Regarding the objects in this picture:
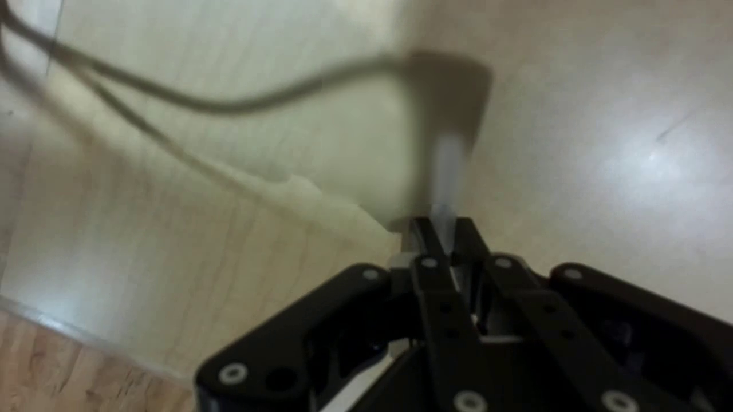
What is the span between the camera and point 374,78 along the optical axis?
6.09 inches

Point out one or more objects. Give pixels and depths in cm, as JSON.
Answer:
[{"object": "pen", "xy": [446, 186], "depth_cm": 17.4}]

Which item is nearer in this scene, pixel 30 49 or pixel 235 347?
pixel 235 347

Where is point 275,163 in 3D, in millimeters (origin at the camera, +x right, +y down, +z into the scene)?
(-39, -18, 175)

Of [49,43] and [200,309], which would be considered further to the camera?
[200,309]

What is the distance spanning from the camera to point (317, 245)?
19.5 cm

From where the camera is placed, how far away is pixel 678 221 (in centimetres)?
17.4

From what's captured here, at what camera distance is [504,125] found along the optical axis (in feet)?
0.524

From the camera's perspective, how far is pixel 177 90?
16.3 centimetres

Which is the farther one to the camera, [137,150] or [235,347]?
[137,150]

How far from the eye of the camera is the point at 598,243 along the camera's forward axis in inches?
7.18

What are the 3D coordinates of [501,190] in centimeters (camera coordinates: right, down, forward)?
(5.5, -0.7, 17.3)

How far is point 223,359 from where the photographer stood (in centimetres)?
8.8

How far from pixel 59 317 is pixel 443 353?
0.786ft

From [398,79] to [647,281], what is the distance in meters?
0.146

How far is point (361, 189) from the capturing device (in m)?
0.178

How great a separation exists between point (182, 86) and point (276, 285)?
0.332 feet

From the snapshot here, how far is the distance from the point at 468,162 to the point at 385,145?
3.4cm
